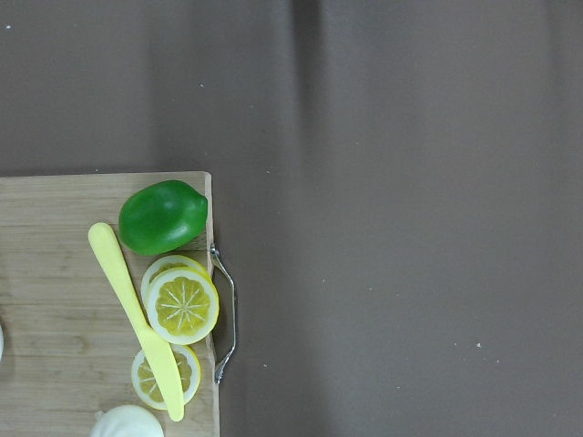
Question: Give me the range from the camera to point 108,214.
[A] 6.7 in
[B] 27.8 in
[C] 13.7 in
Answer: [C] 13.7 in

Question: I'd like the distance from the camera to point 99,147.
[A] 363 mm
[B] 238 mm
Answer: [A] 363 mm

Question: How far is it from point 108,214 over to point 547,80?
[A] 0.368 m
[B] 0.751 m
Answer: [A] 0.368 m

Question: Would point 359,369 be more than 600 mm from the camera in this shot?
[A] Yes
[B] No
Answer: [B] No

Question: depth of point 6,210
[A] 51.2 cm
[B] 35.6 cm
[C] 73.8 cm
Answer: [B] 35.6 cm

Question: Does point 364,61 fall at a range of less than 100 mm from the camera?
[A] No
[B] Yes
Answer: [A] No

